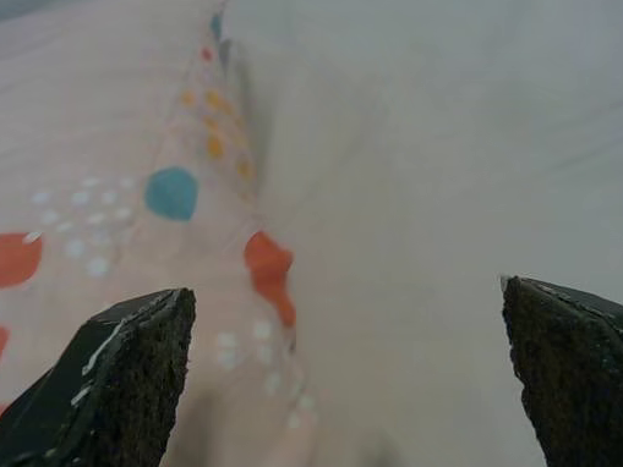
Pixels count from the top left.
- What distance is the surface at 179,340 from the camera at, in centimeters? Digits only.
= 10.1
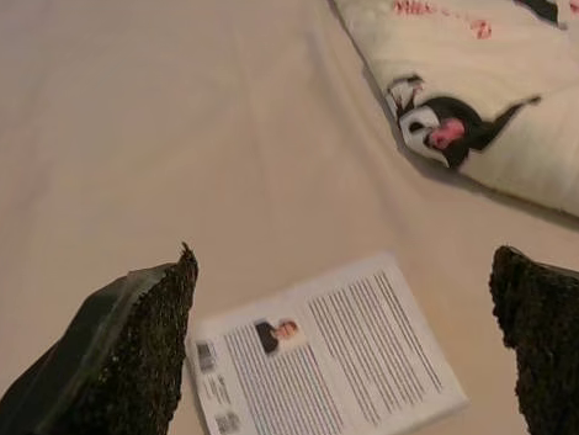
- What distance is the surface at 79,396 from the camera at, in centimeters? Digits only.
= 6.0
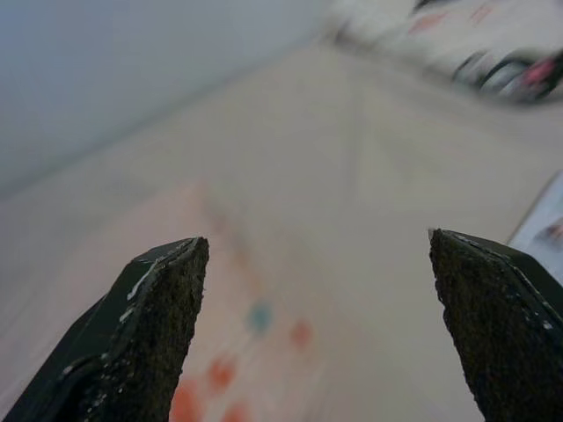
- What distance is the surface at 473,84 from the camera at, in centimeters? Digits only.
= 62.2
